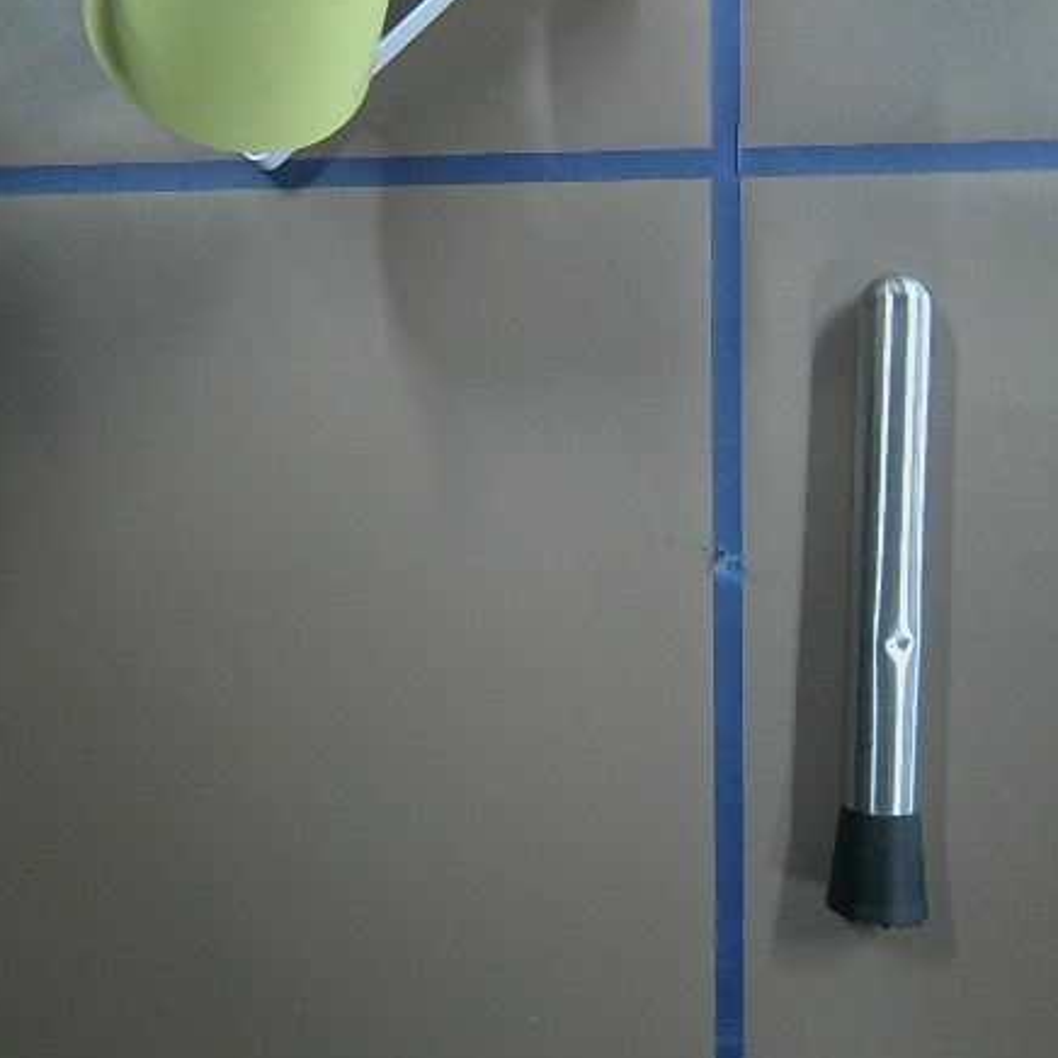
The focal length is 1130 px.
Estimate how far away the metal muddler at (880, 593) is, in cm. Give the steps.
Real size ≈ 20.6 cm
Opposite edges: (876, 923), (884, 277)
Size in the image = √((884 − 876)² + (923 − 277)²) = 646 px
Distance from the camera = focal length × real size ÷ size in the image = 1130 × 20.6 ÷ 646 = 36.0 cm
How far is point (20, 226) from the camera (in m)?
0.387
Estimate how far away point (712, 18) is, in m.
0.374
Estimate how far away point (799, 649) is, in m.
0.381
